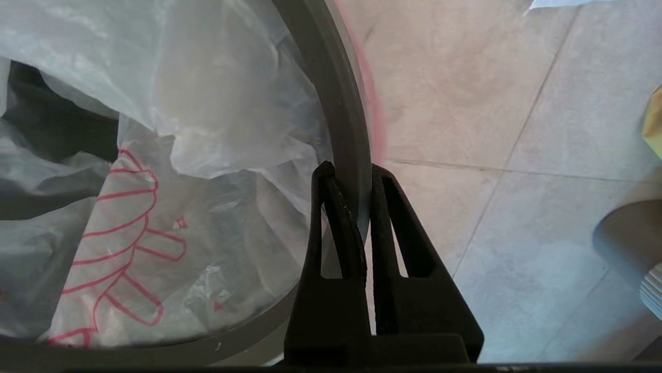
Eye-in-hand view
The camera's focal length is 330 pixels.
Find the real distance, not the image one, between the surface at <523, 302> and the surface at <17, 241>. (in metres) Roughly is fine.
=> 0.73 metres
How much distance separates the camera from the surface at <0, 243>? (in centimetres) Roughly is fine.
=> 19 centimetres
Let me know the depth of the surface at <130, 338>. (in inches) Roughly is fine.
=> 7 inches
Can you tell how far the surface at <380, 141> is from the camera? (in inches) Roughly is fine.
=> 17 inches
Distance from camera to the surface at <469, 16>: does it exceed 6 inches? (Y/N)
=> Y
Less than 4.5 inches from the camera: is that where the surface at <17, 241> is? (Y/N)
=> N
